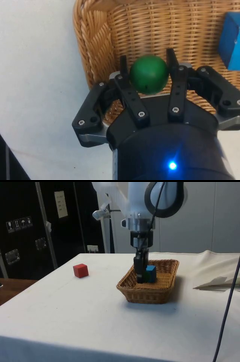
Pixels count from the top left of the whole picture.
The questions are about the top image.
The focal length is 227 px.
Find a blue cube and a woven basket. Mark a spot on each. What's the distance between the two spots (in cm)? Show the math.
Blue cube: at (230, 41), depth ~ 25.1 cm
Woven basket: at (94, 41), depth ~ 26.0 cm
Gap across the image ~ 15.0 cm
Depth gap = 26.0 - 25.1 = 0.9 cm
Straight-line distance = sqrt(gap across the image**2 + depth gap**2) = sqrt(15.0**2 + 0.9**2) = 15.0 cm
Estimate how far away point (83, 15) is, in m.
0.228
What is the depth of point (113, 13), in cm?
27.6
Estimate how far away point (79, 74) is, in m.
0.353
